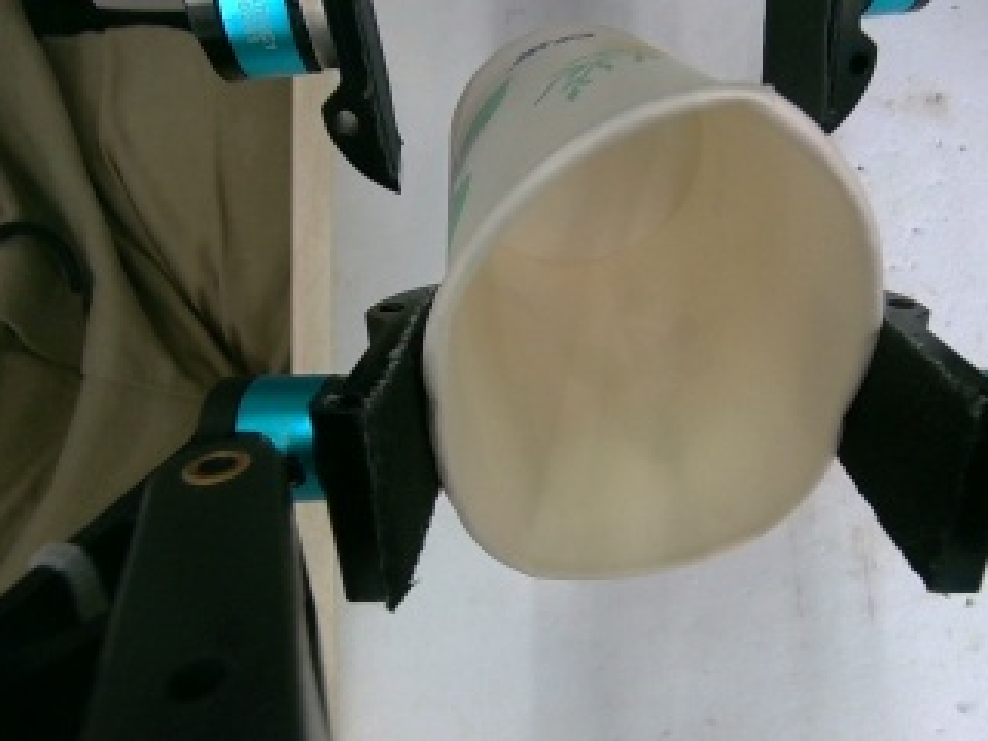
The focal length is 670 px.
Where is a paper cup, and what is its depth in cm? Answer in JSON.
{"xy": [656, 313], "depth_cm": 12.3}
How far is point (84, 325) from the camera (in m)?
0.280
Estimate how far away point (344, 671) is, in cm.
19.8
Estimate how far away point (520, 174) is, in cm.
7.0
